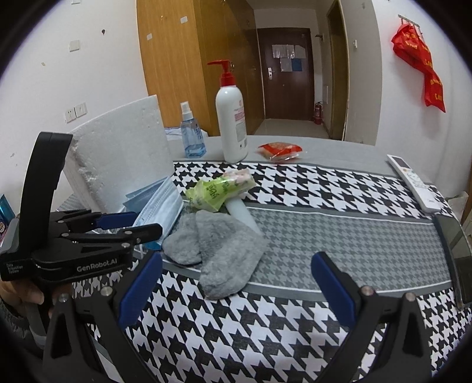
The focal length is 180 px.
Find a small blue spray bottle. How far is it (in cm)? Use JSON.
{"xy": [192, 138], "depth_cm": 36.7}
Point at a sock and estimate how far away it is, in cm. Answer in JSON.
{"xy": [224, 253], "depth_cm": 15.5}
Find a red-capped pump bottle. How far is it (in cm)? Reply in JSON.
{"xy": [232, 124], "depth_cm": 29.6}
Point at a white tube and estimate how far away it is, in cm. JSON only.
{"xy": [240, 209], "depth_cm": 22.0}
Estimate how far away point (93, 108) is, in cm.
83.4
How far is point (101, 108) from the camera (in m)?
0.895
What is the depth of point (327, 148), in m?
0.363
